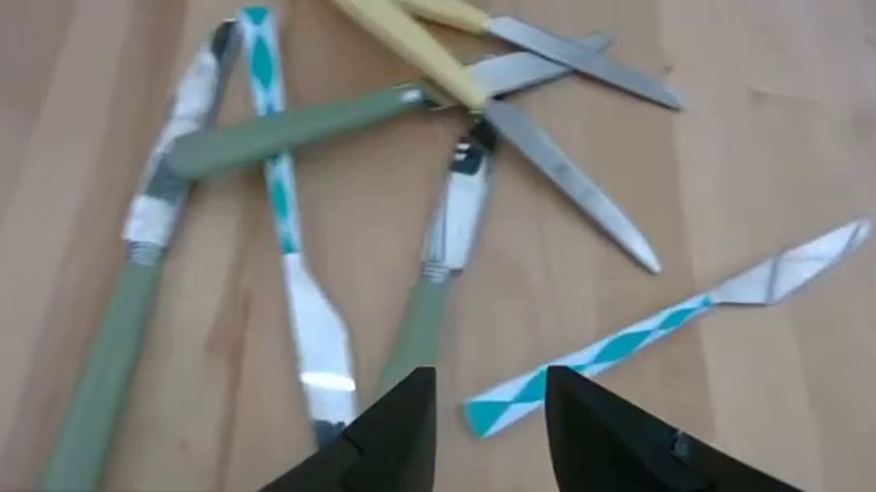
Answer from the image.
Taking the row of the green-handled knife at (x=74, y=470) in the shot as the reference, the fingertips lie above it.
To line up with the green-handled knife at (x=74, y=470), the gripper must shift left.
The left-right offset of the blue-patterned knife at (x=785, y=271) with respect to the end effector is 14.9 cm to the right.
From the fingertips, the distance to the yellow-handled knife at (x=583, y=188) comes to 15.3 cm.
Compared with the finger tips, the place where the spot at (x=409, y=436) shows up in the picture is lower.
